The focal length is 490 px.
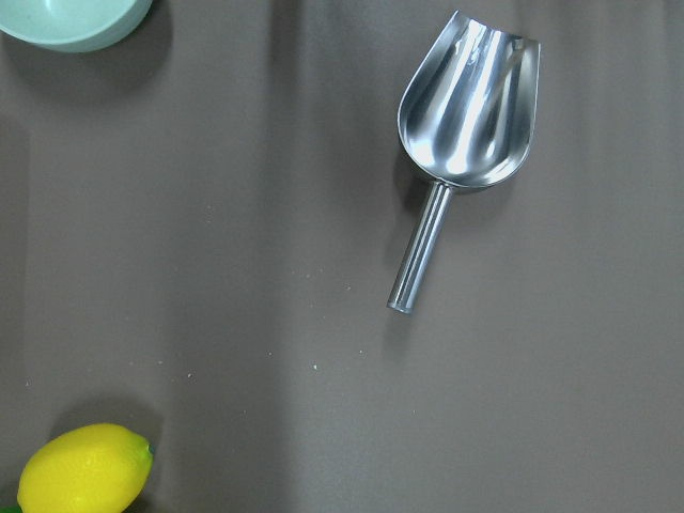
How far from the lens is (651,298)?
389mm

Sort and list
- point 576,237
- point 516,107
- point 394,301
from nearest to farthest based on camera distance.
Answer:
point 394,301 → point 516,107 → point 576,237

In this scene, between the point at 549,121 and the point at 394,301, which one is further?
the point at 549,121

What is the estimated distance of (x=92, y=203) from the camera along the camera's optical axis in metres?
0.387

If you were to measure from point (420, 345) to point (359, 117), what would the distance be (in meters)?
0.187

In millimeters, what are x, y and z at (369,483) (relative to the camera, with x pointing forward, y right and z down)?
(381, 20, 177)

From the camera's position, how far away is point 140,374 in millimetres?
383

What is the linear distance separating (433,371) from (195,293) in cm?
19.5

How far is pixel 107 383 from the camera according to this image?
382 millimetres

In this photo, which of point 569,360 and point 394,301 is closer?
point 394,301

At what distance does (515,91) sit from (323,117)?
0.483 feet

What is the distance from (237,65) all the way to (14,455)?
350 millimetres

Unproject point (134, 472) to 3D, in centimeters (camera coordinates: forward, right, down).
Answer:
(33.8, -14.3, 14.9)

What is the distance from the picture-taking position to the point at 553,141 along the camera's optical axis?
393mm

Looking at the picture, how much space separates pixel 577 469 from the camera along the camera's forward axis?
1.257ft

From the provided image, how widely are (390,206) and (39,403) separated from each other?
0.313 metres

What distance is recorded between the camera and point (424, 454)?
382 mm

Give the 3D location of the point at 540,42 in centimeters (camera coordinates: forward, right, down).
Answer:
(39.6, 15.8, -17.1)

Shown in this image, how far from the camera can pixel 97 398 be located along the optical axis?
0.382 m

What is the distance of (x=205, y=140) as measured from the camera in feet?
1.281

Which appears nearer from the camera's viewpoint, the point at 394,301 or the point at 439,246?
the point at 394,301

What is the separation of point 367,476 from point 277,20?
36.5cm

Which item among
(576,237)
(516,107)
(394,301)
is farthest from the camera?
(576,237)
